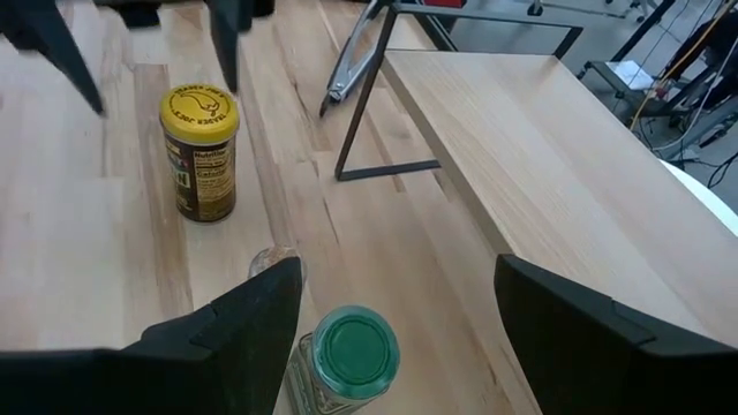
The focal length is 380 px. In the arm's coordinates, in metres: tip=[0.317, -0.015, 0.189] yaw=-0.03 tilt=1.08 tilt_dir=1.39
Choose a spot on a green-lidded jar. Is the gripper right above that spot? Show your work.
Green-lidded jar: at (351, 345)
Going straight down, the gripper lands at: (338, 367)
Gap right in the image ≈ 0.006 m
Gap up in the image ≈ 0.010 m
Image right, in the arm's axes = (cos(yaw), sin(yaw)) = (cos(-0.03), sin(-0.03)) = (1.000, -0.030)
Image up, in the arm's axes = (-sin(yaw), cos(yaw)) = (0.030, 1.000)
Move = gap right × image right + gap up × image up = 0.006 × (1.000, -0.030) + 0.010 × (0.030, 1.000) = (0.006, 0.010) m
Target = tip + move = (0.317, -0.015) + (0.006, 0.010) = (0.323, -0.005) m
Length of the move = √(0.006² + 0.010²) = 0.012 m
Lined up (within 0.02 m)? 0.012 < 0.02, so yes
